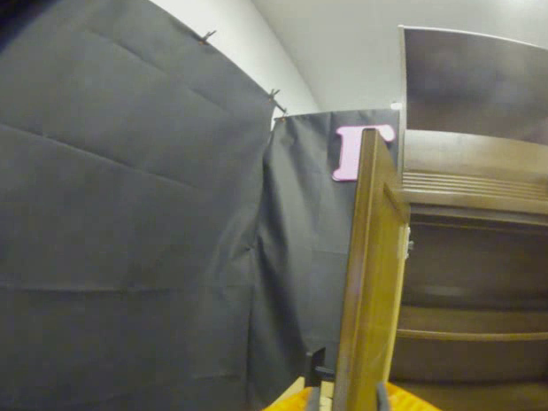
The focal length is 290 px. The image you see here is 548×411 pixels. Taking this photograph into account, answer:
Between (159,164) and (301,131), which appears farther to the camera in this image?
(301,131)

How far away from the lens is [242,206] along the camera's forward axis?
1300mm

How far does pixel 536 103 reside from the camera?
0.56 metres

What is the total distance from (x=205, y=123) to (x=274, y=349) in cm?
113.1

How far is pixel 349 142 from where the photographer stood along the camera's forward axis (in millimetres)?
1363

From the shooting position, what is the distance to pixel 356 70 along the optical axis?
2.59m

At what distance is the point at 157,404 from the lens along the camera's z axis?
0.69m

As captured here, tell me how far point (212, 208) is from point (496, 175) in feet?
3.27

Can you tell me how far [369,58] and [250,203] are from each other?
2169 millimetres

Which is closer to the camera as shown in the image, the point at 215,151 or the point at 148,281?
the point at 148,281

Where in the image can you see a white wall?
(217, 16)

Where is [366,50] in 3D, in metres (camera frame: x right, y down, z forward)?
(0.758, -1.734, 2.257)

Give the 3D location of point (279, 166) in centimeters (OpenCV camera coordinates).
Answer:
(2.2, -22.9, 144.1)

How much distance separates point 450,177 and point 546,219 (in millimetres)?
186

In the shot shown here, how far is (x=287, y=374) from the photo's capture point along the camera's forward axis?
1.03m

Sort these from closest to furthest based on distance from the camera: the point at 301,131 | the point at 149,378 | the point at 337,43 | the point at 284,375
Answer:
1. the point at 149,378
2. the point at 284,375
3. the point at 301,131
4. the point at 337,43

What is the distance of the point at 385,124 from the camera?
4.240 feet

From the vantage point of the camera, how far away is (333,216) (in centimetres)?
124.5
